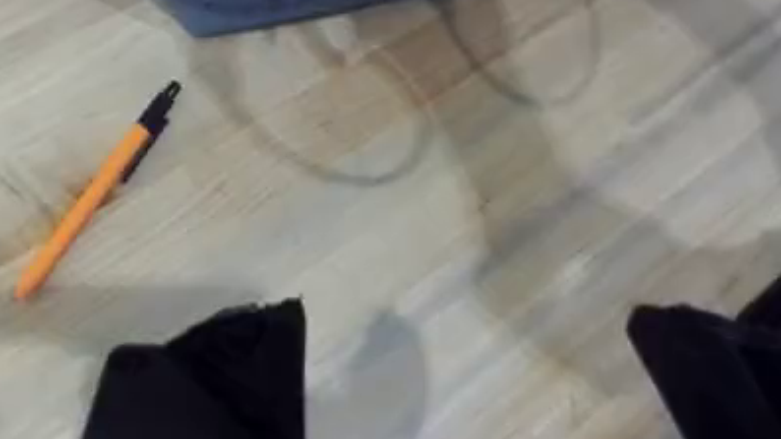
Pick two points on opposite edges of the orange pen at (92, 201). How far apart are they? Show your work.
Actual span ≈ 14.6 cm
Endpoints: (20, 298), (179, 85)
Span in the image = sqrt((179 - 20)^2 + (298 - 85)^2) = 266 px
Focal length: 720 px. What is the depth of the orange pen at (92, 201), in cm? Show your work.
Depth = focal length * actual span / span in the image = 720 * 14.6 / 266 = 39.5 cm
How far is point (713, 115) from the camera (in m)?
0.524
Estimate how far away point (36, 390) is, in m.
0.375
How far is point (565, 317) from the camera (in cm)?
46.9
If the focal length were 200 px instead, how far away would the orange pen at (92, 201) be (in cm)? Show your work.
Depth = focal length * actual span / span in the image = 200 * 14.6 / 266 = 11.0 cm
